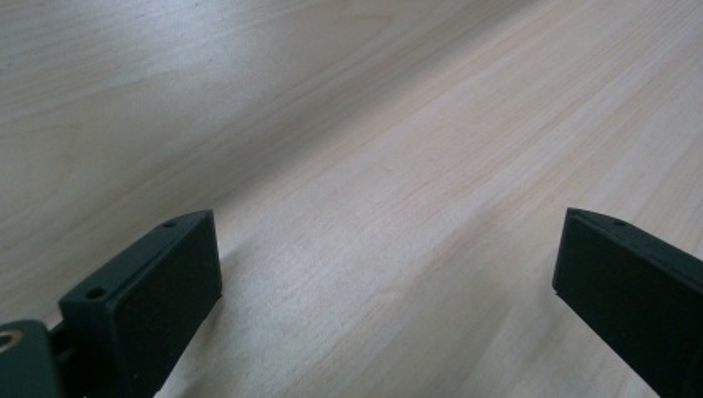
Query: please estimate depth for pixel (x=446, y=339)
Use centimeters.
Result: Depth: 11.9 cm.
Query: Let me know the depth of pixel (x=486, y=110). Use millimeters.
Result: The depth is 169 mm.
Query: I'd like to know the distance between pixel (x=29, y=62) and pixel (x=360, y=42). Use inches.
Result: 5.9 in or so.
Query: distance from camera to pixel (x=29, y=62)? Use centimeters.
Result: That's 15.6 cm.
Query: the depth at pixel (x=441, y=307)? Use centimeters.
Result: The depth is 12.3 cm.
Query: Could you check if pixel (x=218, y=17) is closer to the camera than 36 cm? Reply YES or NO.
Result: YES
